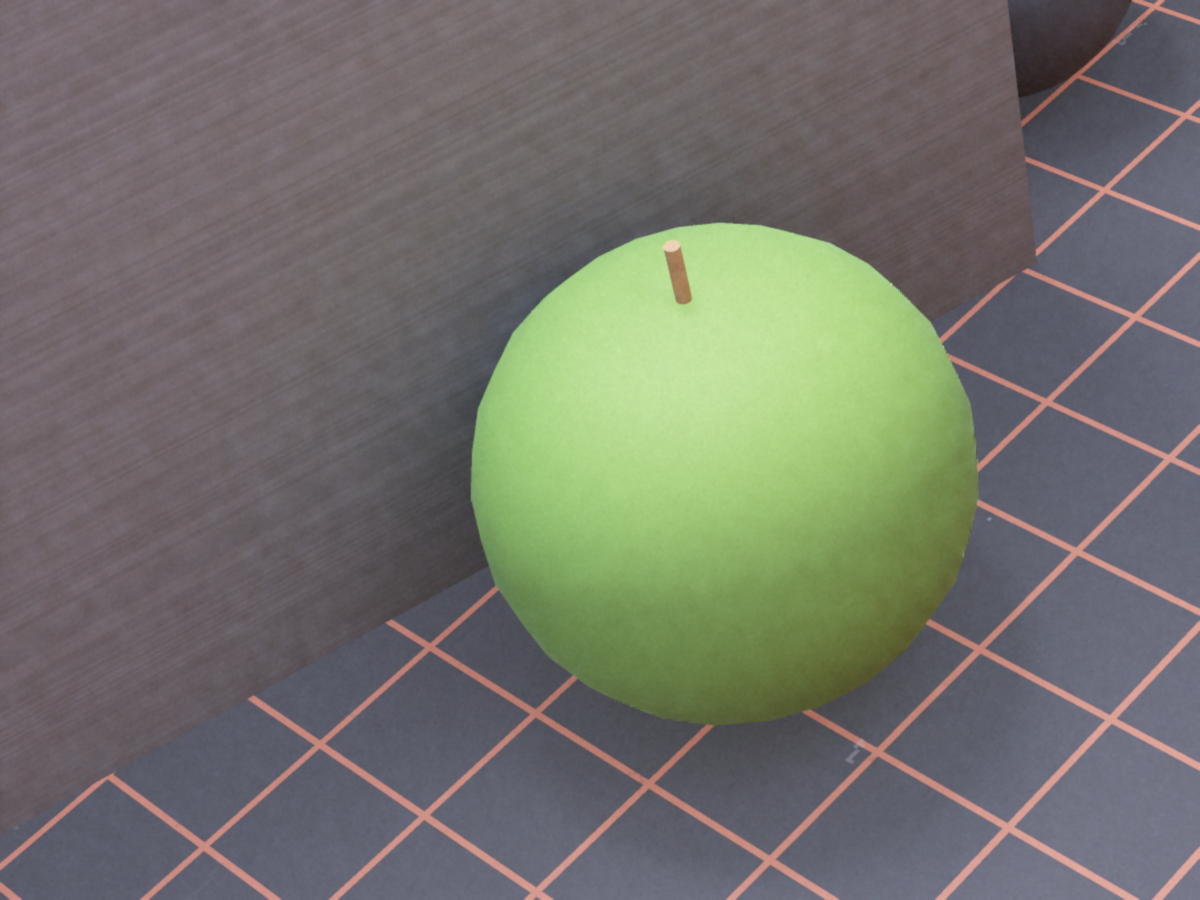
Prompt: From this vantage point, how far off is the point at (9,143) in cm? Number only.
Response: 38.6

Prompt: How long would a straight line from the point at (542,581) to the point at (159,475) be in cm? Number only.
Response: 6.5

Prompt: What is the depth value of the point at (159,475) in cm? Number only.
Response: 43.1

